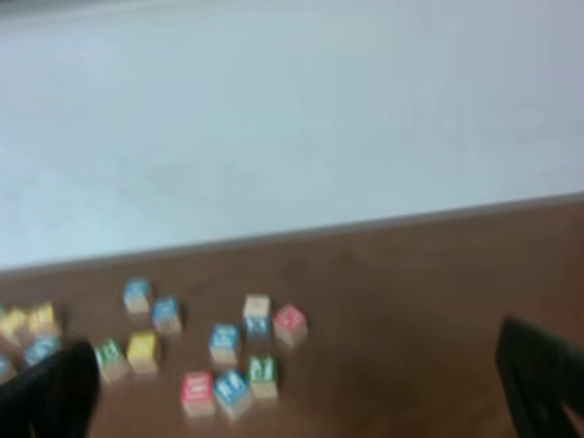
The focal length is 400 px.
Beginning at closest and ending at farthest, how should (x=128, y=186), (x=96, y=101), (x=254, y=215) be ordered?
(x=96, y=101), (x=128, y=186), (x=254, y=215)

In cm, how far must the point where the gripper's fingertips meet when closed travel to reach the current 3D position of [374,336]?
41.6

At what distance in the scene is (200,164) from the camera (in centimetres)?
58.0

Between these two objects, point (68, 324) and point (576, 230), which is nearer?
point (68, 324)

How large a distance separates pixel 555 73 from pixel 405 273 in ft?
1.16

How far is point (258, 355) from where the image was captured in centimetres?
47.4

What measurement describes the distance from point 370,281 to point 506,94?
0.33 m

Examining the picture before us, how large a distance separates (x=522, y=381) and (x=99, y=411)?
1.547 ft

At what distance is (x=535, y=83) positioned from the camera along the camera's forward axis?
1.848 feet

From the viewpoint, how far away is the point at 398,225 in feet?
2.16

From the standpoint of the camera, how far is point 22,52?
0.47 metres

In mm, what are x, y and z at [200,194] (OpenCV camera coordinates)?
(-142, -39, 607)

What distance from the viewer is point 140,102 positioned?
1.707 ft

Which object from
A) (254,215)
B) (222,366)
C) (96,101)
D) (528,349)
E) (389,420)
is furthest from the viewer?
(254,215)

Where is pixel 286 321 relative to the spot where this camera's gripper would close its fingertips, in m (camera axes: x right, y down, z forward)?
(-0.005, 0.089, 0.380)

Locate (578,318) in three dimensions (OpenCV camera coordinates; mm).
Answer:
(345, 119, 478)

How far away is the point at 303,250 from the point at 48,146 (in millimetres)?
398

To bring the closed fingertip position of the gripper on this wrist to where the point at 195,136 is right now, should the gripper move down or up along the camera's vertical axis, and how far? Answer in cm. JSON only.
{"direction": "up", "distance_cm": 15.1}

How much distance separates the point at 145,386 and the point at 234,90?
384 mm

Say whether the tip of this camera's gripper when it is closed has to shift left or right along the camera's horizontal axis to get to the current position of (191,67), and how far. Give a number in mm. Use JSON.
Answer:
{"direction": "left", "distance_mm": 127}

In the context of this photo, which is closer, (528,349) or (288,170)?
(528,349)

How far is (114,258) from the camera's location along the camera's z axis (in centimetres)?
65.2

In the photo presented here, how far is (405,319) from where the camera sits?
0.50 meters

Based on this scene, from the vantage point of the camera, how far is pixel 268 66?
512 mm

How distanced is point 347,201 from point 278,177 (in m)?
0.12

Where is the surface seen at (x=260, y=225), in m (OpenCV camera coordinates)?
(-0.051, 0.011, 0.653)

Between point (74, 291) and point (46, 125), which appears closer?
point (46, 125)
